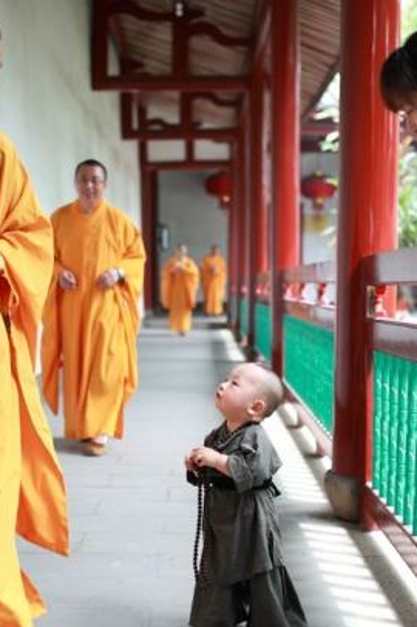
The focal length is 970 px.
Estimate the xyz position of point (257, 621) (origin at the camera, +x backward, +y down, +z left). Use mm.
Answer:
(-2363, 771, -122)

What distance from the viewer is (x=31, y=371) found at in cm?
228

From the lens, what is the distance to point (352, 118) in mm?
3768

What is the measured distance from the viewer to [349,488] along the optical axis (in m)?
3.58

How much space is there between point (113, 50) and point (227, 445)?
40.9 ft

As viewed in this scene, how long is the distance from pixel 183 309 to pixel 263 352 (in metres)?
6.44

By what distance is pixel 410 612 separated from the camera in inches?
103

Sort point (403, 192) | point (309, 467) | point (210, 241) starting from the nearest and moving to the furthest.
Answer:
point (309, 467) → point (403, 192) → point (210, 241)

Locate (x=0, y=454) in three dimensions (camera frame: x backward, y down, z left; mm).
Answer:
(-2074, 305, 448)

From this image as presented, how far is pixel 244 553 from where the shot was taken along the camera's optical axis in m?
2.37

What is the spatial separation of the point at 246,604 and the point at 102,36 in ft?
33.6

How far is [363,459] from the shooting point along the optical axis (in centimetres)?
355

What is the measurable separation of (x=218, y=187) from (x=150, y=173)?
5.86 ft

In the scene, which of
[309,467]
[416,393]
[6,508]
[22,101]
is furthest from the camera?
[22,101]

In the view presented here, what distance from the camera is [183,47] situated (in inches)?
455

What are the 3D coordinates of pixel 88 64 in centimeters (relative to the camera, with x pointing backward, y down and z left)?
(-1175, -292, 141)

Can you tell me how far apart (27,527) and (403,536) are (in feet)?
3.54

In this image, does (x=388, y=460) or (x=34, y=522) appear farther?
(x=388, y=460)

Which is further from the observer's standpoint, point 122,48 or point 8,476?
point 122,48

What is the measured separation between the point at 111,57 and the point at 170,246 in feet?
38.1

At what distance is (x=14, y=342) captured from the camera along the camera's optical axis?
221 cm

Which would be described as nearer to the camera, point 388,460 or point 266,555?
point 266,555

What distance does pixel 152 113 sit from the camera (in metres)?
20.1
